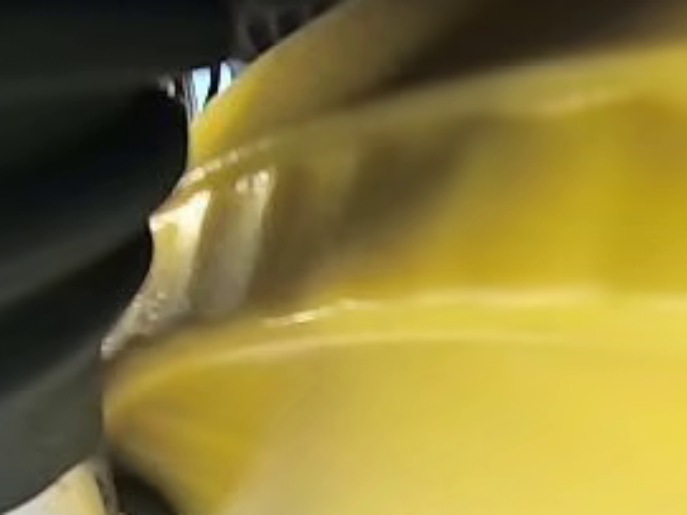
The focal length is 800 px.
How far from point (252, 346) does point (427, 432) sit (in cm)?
2.1

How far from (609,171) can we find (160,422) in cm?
6.2

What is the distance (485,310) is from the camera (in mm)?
57

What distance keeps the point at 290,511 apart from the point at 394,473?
0.021 m

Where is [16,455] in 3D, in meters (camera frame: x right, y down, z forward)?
(-0.028, 0.017, 0.068)

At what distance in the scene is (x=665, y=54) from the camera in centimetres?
5.6

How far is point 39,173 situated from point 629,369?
47 mm

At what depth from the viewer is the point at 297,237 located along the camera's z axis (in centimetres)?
7.1

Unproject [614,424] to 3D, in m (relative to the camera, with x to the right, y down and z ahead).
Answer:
(0.025, 0.015, 0.069)

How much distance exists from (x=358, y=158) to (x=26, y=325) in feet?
0.099

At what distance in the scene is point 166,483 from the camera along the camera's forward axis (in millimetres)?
106

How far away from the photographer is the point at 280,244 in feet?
0.235

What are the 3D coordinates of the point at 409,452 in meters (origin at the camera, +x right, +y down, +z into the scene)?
(0.007, 0.021, 0.083)

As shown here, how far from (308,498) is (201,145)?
0.044m

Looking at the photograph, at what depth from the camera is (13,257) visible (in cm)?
5.4

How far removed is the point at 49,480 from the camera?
74mm

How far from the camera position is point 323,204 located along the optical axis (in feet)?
0.231

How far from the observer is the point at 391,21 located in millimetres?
75
